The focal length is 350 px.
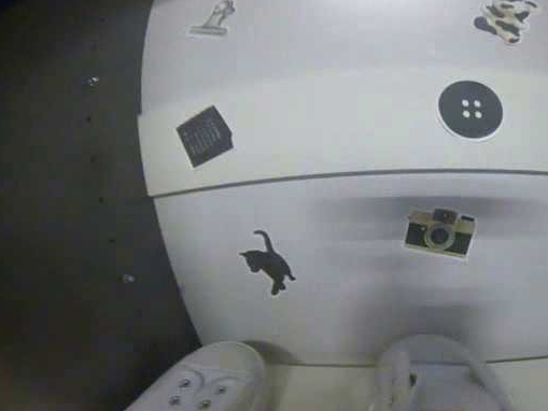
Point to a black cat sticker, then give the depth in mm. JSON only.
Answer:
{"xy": [268, 263], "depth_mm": 253}

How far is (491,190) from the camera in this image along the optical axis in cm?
18.8

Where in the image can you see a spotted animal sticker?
(505, 15)

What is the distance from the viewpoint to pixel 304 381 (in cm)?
23.4

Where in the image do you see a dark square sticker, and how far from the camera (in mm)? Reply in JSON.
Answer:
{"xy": [206, 137], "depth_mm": 247}

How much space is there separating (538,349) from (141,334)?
0.308 m

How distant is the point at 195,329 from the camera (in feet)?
0.975

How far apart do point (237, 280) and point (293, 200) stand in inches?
3.34

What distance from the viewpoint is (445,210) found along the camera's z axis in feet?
0.661

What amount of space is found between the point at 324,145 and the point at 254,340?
0.608 ft

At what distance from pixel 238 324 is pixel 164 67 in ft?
0.801

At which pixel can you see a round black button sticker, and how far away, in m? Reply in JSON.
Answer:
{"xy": [471, 110], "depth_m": 0.184}

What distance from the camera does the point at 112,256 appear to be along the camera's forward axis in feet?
0.737

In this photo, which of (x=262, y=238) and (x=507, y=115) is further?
(x=262, y=238)

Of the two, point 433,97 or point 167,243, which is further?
point 167,243

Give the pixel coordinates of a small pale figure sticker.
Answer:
(212, 18)

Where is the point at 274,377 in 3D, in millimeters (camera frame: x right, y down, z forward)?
(-8, 150, 247)

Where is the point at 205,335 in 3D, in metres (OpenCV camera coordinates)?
(-0.068, 0.125, 0.295)

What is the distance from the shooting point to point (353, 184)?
0.718 feet

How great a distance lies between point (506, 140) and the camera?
0.586 feet

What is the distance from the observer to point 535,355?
0.193 m
